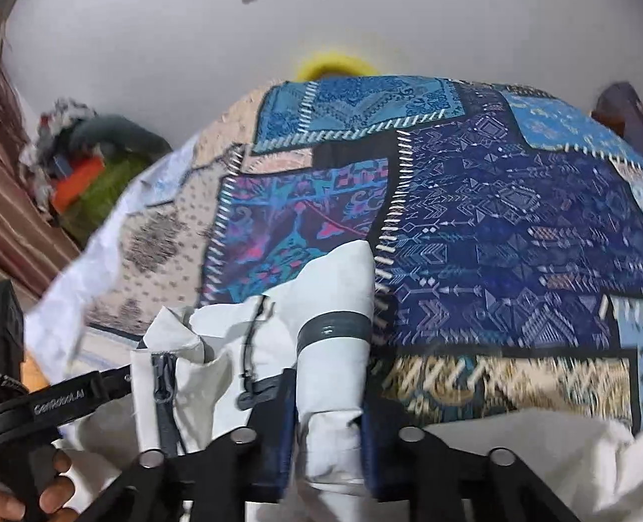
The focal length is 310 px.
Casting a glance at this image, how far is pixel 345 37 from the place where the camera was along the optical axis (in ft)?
2.841

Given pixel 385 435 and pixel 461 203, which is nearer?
pixel 385 435

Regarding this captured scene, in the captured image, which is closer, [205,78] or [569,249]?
[569,249]

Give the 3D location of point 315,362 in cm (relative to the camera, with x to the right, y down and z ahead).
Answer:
(-0.2, 3.5, 10.2)

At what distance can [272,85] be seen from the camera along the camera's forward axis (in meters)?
0.411

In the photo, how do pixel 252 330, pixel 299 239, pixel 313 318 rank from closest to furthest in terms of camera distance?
pixel 313 318 → pixel 252 330 → pixel 299 239

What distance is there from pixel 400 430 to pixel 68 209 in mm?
1620

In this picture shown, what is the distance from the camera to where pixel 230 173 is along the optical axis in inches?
14.16

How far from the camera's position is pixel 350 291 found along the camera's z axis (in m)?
0.118

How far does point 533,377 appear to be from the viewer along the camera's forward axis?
10.3cm

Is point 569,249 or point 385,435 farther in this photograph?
point 569,249

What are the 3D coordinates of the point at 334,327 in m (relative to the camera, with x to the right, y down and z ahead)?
(0.005, 0.024, 0.108)

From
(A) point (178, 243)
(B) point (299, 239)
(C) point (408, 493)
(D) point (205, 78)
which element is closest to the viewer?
(C) point (408, 493)

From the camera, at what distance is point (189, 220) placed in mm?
361

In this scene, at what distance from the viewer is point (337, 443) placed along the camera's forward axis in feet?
0.270

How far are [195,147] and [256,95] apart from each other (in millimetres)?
133

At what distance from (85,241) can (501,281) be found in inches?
69.57

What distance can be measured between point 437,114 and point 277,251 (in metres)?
0.223

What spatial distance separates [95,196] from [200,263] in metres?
1.228

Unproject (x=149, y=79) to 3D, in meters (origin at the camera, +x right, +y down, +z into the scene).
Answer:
(-0.768, -0.847, 1.048)

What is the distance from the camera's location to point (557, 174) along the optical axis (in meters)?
0.175

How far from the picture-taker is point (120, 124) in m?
1.114

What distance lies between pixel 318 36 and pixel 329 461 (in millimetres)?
1183
